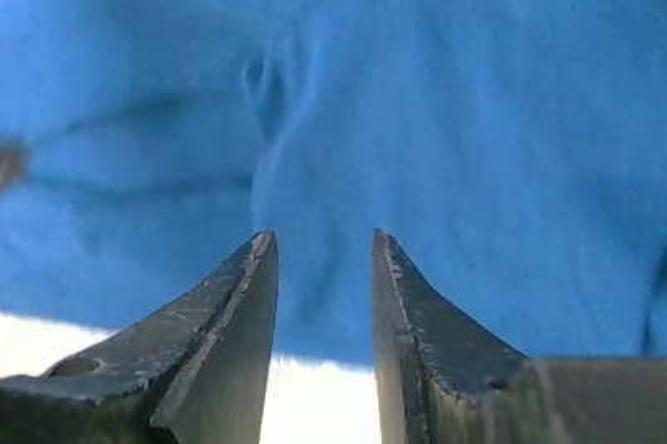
Q: What's the distance from the claw tips to the blue cloth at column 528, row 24? (Unit: centimetres) Round it. Write numbers in words.
A: eleven centimetres
